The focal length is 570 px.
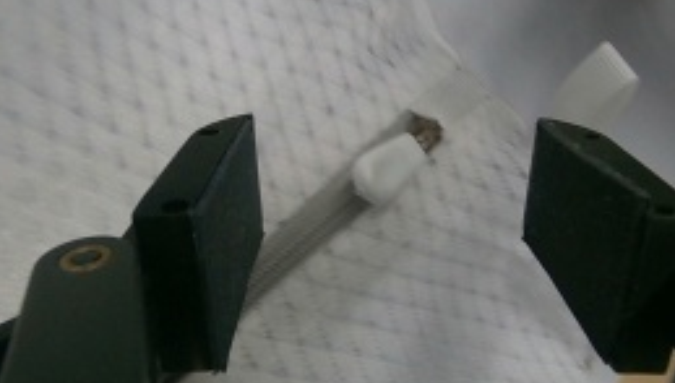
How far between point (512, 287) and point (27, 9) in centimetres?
12.9

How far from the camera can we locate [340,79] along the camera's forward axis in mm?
143

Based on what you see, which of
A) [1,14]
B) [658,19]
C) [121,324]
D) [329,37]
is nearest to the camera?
[121,324]

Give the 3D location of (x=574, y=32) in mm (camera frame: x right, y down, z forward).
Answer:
(81, -54, 187)

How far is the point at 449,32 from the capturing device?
16.3 cm

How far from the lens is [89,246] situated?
0.082 m

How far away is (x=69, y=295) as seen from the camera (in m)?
0.071

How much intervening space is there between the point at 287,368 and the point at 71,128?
0.065m

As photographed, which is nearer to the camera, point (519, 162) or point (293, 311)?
point (293, 311)

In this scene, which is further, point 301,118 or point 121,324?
point 301,118

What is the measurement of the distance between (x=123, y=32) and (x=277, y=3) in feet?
0.127

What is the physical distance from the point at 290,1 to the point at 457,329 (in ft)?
0.302

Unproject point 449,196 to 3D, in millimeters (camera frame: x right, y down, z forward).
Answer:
(29, 1, 148)

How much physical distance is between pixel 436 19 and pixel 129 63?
8.7 cm

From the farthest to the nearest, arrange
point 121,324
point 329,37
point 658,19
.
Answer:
point 658,19, point 329,37, point 121,324

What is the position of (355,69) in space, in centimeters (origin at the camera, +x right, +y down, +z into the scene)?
(0.5, -3.2, 14.6)

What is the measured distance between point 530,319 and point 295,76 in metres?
0.086

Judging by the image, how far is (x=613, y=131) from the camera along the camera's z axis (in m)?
0.181

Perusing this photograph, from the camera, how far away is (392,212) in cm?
13.8

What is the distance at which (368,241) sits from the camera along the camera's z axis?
0.133 m

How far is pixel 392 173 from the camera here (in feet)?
0.404

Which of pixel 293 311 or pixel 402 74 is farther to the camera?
pixel 402 74

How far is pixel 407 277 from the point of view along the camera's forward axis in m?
0.135
